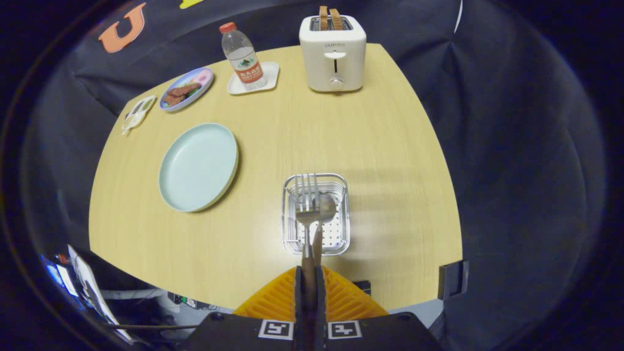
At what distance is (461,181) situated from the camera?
2.258 feet

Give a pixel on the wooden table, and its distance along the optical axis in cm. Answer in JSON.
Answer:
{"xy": [393, 143], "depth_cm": 35.2}

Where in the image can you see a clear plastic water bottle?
(243, 57)

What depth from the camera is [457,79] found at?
0.532 metres

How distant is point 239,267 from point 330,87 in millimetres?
439

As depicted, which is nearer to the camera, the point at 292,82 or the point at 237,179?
the point at 237,179

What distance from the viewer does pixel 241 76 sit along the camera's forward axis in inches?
15.23

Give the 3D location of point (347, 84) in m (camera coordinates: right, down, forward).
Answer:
(0.074, -0.221, 0.370)

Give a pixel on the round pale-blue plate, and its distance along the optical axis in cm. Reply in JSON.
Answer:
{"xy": [198, 167], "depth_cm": 37.0}

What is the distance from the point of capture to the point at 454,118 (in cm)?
65.3

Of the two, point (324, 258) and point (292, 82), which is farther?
point (292, 82)

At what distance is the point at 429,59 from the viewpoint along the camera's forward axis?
586mm

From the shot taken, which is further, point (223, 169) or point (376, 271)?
point (223, 169)

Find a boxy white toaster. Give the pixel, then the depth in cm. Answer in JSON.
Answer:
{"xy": [333, 54], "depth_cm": 28.3}

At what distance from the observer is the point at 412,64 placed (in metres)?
0.645

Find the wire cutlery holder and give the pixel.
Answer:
(335, 237)

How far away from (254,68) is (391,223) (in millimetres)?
463

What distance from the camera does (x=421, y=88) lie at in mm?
757

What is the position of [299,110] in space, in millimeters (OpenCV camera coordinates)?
(-27, -163, 406)

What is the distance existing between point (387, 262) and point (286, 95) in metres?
0.446

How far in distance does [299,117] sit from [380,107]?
0.584ft

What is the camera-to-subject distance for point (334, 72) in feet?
1.105
